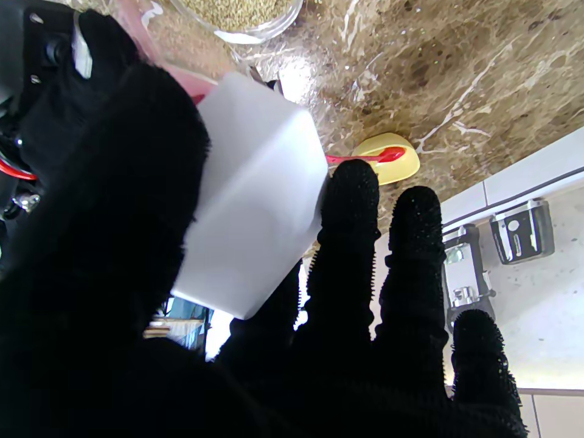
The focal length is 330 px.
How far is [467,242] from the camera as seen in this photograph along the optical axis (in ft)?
2.27

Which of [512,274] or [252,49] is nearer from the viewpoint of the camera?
[252,49]

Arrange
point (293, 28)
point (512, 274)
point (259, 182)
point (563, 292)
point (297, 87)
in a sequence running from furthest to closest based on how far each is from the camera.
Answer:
1. point (512, 274)
2. point (563, 292)
3. point (297, 87)
4. point (293, 28)
5. point (259, 182)

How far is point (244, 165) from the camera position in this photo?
0.09m

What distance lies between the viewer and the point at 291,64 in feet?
1.15

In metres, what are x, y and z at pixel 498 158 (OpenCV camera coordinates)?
(0.338, -0.099, 0.529)

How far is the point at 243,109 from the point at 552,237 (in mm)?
643

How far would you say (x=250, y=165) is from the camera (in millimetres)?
93

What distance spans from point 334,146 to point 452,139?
174 millimetres

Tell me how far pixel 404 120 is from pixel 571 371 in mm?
466

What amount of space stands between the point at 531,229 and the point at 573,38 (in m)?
0.35

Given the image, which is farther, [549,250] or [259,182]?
[549,250]

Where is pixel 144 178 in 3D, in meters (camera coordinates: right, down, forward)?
(-0.029, -0.008, 0.067)

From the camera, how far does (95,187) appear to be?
0.06 meters

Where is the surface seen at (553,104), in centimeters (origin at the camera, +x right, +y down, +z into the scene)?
(34.5, -15.1, 42.1)

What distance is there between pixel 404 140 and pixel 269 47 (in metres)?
0.22

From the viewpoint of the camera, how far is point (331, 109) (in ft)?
1.34

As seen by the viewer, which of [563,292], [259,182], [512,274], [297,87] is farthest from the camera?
[512,274]

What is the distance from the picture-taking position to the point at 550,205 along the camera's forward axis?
0.56 m

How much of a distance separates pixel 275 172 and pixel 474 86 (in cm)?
39.3

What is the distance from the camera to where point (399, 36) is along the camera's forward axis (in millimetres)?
326

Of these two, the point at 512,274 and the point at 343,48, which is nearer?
the point at 343,48

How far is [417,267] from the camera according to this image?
0.12 meters
